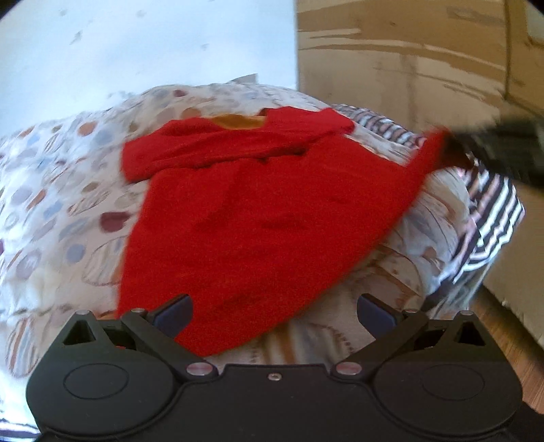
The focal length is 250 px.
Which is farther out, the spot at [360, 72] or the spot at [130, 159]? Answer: The spot at [360, 72] is the farther one.
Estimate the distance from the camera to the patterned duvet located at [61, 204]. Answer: Somewhere near 13.4 inches.
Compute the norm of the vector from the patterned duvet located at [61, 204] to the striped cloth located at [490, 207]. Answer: ~31.8 inches
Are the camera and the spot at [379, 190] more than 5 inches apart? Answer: Yes.
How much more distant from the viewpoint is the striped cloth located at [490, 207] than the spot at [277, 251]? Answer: Looks like 5.5 inches.
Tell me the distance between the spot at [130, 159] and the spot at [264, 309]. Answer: Around 15.1 inches, point to point.
